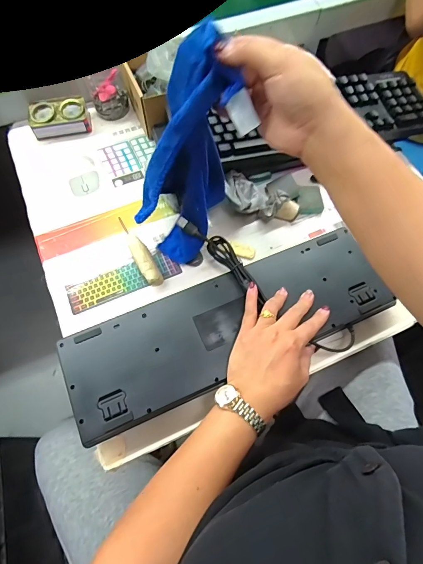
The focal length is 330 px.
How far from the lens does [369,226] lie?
0.296m

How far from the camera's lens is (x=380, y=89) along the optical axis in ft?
1.834

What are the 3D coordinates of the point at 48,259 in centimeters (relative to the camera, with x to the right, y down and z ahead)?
(-24.4, -3.3, 49.5)

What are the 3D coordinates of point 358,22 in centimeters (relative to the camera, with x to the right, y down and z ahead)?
(31.9, -56.4, 71.8)

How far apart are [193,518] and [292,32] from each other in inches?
33.61

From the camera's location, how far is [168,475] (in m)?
0.315

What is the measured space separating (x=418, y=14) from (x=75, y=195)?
714mm

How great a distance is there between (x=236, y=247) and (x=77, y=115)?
0.371m

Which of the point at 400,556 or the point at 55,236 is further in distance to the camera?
the point at 55,236

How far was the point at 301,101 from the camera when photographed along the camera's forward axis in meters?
0.275

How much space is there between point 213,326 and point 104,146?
0.388 m

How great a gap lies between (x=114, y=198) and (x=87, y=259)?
11.6 cm

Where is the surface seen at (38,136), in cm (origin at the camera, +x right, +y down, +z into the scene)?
(-30.4, -25.6, 58.2)

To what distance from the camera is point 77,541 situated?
1.538 ft

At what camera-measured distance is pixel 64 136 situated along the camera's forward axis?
58.7cm

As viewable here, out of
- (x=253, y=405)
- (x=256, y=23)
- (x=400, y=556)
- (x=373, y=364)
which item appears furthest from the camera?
(x=256, y=23)

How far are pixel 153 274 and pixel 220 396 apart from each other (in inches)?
7.70

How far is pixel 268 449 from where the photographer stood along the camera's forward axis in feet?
1.373

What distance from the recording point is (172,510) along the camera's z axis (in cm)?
29.0

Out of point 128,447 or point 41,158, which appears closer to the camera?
point 128,447

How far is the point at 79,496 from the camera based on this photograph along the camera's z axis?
0.494 meters

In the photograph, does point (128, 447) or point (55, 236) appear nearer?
point (128, 447)

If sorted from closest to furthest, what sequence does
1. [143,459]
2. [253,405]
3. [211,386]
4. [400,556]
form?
[400,556]
[253,405]
[211,386]
[143,459]
